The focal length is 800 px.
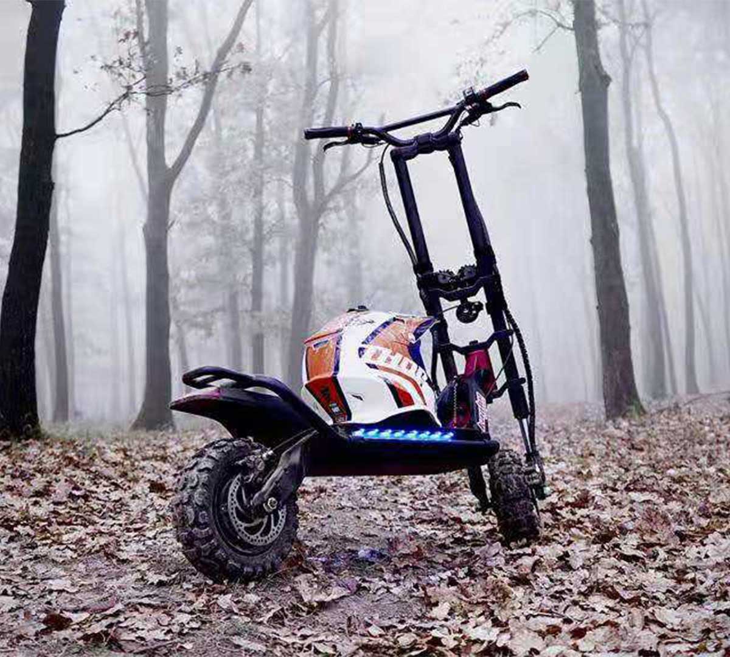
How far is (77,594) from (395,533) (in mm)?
2472

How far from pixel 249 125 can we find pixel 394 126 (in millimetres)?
21747

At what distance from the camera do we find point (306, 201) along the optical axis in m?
21.8

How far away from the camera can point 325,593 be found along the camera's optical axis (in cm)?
417

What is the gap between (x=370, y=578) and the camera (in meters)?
4.59

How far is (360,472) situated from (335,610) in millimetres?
857

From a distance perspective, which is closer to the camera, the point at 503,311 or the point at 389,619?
the point at 389,619

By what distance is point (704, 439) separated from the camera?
32.4 feet

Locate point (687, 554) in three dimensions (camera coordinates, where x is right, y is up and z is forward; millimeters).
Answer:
(1905, -1337, 4742)

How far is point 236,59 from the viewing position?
27.7 m

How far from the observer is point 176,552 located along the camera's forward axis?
4910 millimetres

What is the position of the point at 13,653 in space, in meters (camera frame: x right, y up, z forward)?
(-1.41, -1.30, 3.21)

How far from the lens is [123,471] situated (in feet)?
25.1

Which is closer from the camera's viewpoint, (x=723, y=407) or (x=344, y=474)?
(x=344, y=474)

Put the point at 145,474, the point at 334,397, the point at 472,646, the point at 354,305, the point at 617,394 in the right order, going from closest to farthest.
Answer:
1. the point at 472,646
2. the point at 334,397
3. the point at 145,474
4. the point at 617,394
5. the point at 354,305

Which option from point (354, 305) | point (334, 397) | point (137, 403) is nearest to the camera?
point (334, 397)

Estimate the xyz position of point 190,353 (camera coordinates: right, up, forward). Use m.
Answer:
(-13.62, -1.93, 62.66)

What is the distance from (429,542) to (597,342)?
135ft

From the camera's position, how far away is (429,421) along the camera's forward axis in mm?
4727

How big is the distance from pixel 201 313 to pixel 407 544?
24159 millimetres

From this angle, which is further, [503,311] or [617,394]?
[617,394]

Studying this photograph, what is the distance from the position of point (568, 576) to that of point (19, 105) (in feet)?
107

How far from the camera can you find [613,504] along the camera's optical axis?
21.5 feet
